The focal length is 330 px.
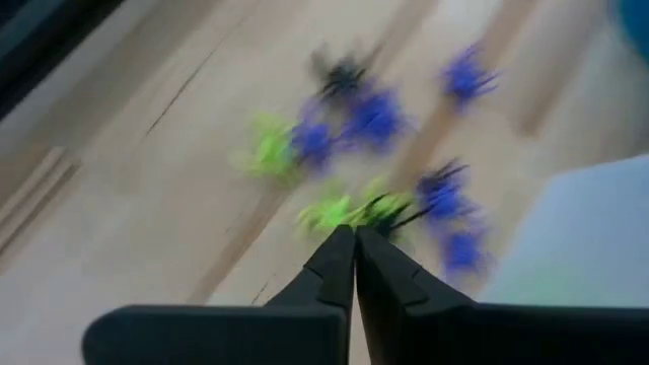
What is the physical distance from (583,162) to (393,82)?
0.410 ft

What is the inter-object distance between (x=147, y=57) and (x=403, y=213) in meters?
0.122

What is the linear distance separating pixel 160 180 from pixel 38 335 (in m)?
0.066

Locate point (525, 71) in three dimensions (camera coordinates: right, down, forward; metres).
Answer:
(0.106, -0.060, 0.173)

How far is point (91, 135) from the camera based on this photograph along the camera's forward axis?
11.7 cm

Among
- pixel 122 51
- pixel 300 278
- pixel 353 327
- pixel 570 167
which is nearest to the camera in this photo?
pixel 300 278

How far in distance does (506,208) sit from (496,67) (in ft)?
0.239

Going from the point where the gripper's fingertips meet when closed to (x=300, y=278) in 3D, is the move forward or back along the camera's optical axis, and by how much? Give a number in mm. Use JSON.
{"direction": "back", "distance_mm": 41}

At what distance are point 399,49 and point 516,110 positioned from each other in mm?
73

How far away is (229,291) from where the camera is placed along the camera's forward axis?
130mm

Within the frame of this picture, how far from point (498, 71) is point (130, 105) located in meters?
0.170

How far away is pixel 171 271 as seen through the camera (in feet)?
0.407

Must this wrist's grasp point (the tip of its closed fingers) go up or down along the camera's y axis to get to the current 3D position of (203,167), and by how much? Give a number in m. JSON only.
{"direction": "up", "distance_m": 0.026}

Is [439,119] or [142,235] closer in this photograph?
[142,235]

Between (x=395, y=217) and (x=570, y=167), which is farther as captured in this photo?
(x=570, y=167)

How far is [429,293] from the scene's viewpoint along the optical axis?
0.062 meters

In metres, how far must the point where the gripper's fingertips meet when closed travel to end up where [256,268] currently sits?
0.047

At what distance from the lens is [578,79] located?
0.603ft

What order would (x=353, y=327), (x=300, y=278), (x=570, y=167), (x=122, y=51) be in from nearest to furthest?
(x=300, y=278)
(x=122, y=51)
(x=353, y=327)
(x=570, y=167)

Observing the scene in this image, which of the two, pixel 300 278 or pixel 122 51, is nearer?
pixel 300 278

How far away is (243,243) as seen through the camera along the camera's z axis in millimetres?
132

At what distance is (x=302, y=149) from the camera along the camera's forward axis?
0.453 ft

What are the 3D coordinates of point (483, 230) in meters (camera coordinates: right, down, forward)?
(0.078, 0.023, 0.164)

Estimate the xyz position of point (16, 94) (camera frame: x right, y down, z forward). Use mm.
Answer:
(-105, -31, 110)

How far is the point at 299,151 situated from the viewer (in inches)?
5.43

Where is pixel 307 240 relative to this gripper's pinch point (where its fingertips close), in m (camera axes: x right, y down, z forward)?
(-0.018, 0.004, 0.029)

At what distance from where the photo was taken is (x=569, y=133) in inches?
7.13
